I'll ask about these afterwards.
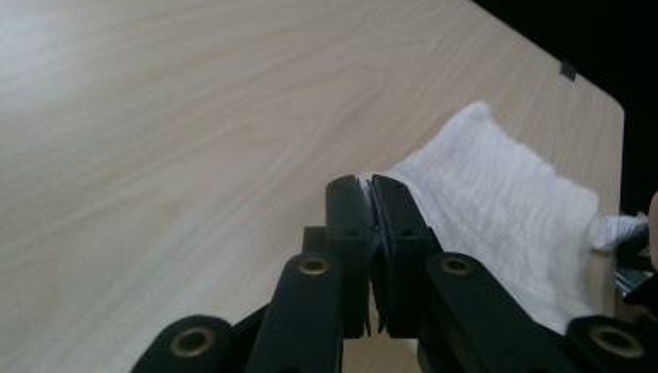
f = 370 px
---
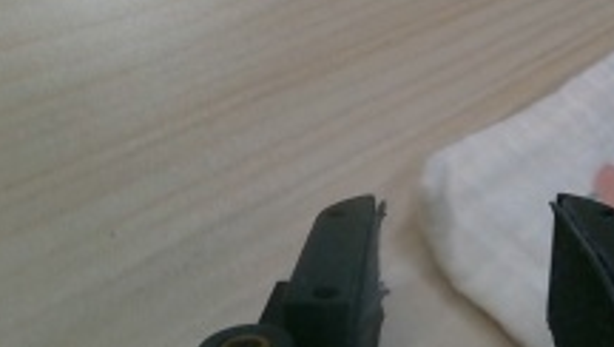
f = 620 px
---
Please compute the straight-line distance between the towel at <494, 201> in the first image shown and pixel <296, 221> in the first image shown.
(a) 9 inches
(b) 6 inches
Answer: b
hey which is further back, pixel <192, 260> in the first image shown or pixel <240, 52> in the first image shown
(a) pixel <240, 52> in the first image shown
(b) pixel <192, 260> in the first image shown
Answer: a
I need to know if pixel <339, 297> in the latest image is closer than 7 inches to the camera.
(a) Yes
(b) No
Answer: a
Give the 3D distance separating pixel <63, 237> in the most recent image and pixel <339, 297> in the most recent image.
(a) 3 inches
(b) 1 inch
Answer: a
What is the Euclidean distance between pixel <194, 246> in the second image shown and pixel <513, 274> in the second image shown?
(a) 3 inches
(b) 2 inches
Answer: a
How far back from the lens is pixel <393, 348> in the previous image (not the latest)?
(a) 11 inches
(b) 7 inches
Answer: b
